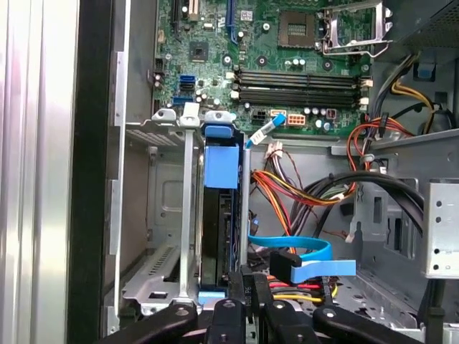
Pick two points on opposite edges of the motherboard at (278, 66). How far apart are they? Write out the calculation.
Actual span ≈ 24.5 cm
Edge pixels: (154, 65), (369, 68)
Span in pixels = √((369 − 154)² + (68 − 65)²) = 215 px
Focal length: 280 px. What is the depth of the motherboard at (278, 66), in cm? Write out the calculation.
Depth = focal length × actual span ÷ span in pixels = 280 × 24.5 ÷ 215 = 31.9 cm
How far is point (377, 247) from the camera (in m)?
0.300
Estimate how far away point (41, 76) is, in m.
0.333
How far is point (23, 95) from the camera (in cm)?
33.2
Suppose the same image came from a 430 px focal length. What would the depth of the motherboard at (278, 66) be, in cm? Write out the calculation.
Depth = focal length × actual span ÷ span in pixels = 430 × 24.5 ÷ 215 = 49.0 cm
